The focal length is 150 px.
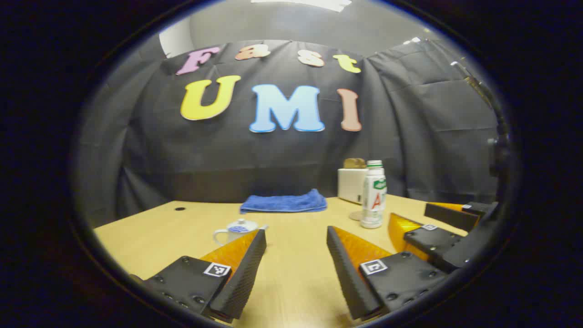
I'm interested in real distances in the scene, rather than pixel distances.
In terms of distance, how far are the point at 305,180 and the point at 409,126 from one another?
0.762 metres

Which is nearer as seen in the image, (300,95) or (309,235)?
(309,235)

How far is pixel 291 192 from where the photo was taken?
68.2 cm

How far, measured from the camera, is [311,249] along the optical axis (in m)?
0.265

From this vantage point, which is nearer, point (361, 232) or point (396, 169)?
point (361, 232)

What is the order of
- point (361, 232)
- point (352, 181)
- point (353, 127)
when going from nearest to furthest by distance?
point (361, 232) → point (352, 181) → point (353, 127)

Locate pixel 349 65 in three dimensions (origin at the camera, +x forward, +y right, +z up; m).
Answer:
(0.701, 0.392, 0.799)

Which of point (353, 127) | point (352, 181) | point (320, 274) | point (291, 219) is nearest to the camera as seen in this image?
point (320, 274)

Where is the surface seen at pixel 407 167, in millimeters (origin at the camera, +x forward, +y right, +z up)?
(651, 671, 7)

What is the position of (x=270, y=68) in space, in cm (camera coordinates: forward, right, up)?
(69.2, -13.6, 70.5)

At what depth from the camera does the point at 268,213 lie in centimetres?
53.6

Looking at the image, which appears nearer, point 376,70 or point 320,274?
point 320,274

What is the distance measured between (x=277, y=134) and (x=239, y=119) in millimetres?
222

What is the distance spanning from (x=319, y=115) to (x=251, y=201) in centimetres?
56.9

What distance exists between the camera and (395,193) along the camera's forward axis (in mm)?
685

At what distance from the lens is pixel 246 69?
0.688m

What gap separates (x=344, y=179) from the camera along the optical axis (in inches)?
25.65

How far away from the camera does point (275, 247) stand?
28.2cm

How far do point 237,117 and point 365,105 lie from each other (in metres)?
0.715

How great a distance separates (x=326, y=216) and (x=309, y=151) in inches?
13.85

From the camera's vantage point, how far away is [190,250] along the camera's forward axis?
0.737ft

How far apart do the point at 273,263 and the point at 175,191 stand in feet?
2.628

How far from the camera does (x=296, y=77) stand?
2.267 feet
